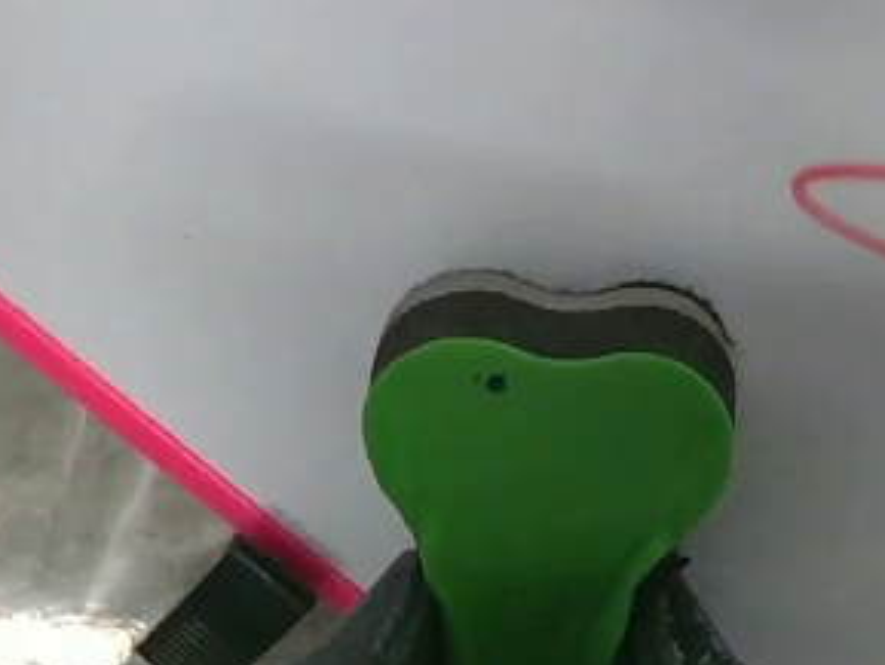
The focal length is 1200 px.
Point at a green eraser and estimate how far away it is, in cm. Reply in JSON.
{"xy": [540, 467], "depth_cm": 12.3}
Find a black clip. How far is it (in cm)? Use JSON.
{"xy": [225, 614], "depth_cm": 18.5}
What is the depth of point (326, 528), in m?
0.191
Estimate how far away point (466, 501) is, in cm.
12.5
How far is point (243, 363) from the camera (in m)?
0.183
